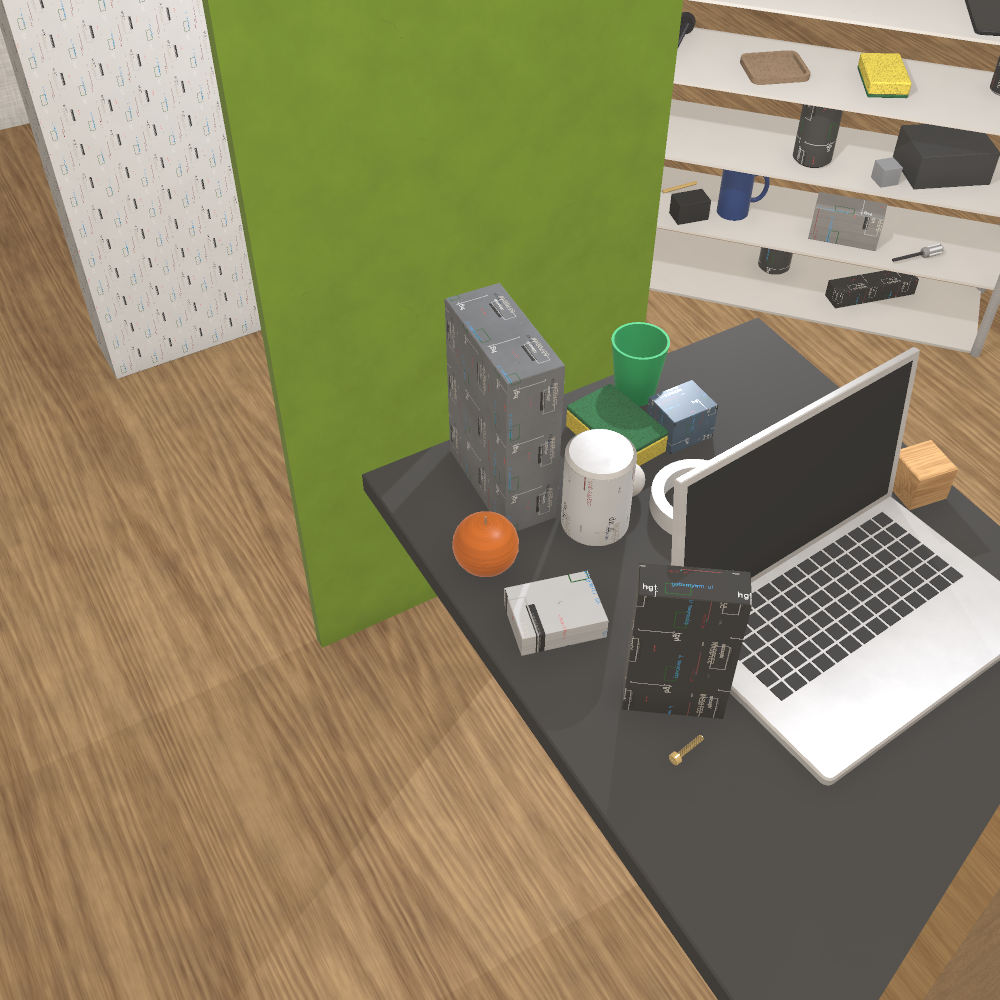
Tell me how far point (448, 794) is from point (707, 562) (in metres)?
0.761

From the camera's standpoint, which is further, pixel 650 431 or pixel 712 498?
pixel 650 431

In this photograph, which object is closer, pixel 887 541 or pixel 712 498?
pixel 712 498

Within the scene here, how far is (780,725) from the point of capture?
112.4cm

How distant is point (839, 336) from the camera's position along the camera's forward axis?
8.189 feet

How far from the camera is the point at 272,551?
82.28 inches

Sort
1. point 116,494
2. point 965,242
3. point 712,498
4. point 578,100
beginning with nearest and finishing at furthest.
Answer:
point 712,498, point 578,100, point 116,494, point 965,242

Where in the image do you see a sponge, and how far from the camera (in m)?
(619, 419), 1.378 m

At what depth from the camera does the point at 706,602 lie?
3.339ft

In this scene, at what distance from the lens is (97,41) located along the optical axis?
1946 mm

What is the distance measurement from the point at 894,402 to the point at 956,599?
0.692 feet

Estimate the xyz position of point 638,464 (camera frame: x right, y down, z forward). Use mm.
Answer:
(157, -40, 1367)

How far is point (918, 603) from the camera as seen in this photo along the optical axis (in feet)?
4.009

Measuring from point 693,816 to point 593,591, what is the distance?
0.248 m

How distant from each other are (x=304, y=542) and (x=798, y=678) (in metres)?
0.839

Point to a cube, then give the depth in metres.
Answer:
(923, 475), 1.296 metres

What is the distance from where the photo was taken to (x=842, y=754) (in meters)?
1.103

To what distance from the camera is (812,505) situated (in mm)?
1232

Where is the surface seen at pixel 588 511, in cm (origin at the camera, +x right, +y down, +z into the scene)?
(9.2, 1.2, 124.7)
